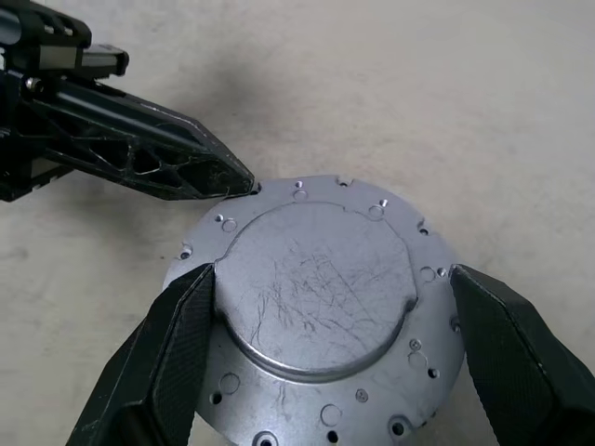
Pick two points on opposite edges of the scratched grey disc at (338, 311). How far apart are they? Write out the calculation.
Real size ≈ 6.3 cm
Edge pixels: (215, 322), (453, 301)
Apparent size = √((453 − 215)² + (322 − 301)²) = 239 px
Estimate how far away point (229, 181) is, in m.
0.124
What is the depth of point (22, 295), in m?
0.149
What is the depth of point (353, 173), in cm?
17.7
